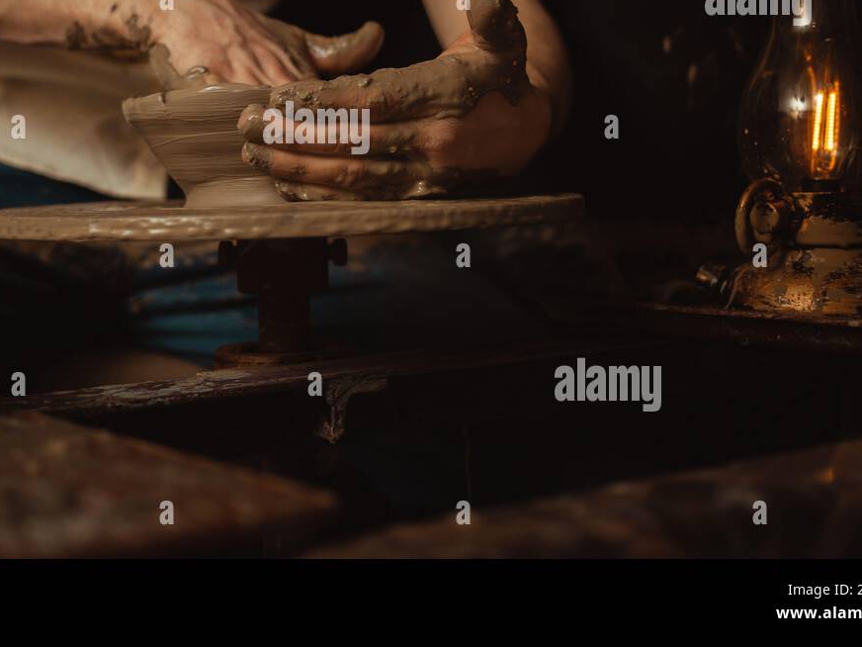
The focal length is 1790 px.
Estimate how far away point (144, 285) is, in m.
1.366
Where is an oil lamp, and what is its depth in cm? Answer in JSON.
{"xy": [817, 144], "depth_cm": 122.1}
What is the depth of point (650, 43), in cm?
153.7
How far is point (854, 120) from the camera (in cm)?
121.1
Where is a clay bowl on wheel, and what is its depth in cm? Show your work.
Position in the image: (204, 142)
Edge pixels: (156, 94), (264, 203)
Size in pixels = √((264 - 156)² + (203 - 94)²) = 153 px
Actual size ≈ 9.5 cm
Depth = focal length · actual size / size in pixels = 1790 · 9.5 / 153 = 111.1 cm
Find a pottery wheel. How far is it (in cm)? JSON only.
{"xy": [266, 220], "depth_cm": 96.7}
